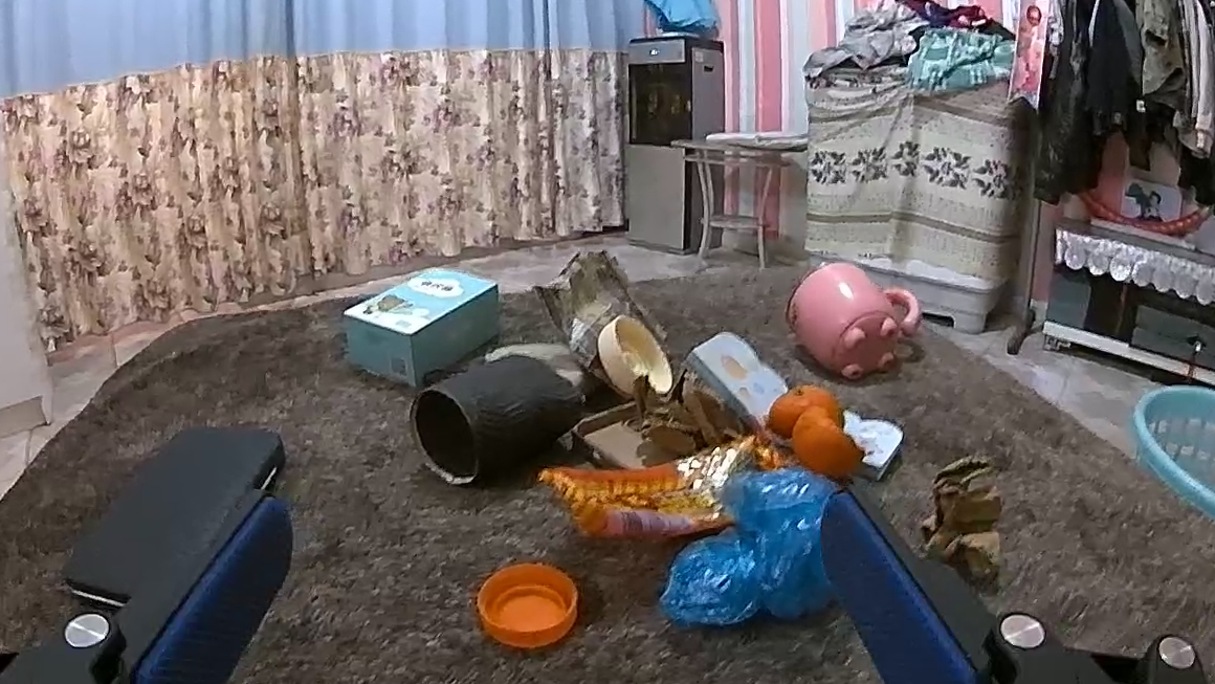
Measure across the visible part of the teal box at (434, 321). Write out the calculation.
Physical span ≈ 13.2 cm
Edges: (351, 364), (499, 288)
Span in the image = sqrt((499 - 351)^2 + (364 - 288)^2) = 166 px
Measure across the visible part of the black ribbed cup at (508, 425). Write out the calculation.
Physical span ≈ 6.3 cm
Edges: (474, 362), (528, 462)
Span in the image = sqrt((528 - 474)^2 + (462 - 362)^2) = 114 px
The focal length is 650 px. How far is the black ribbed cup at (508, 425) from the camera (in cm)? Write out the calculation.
Depth = focal length * physical span / span in the image = 650 * 6.3 / 114 = 35.9 cm
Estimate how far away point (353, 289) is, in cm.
254.4
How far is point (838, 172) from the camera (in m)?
2.132
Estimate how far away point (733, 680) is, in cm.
20.8
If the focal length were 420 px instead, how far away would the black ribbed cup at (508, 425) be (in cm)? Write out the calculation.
Depth = focal length * physical span / span in the image = 420 * 6.3 / 114 = 23.2 cm
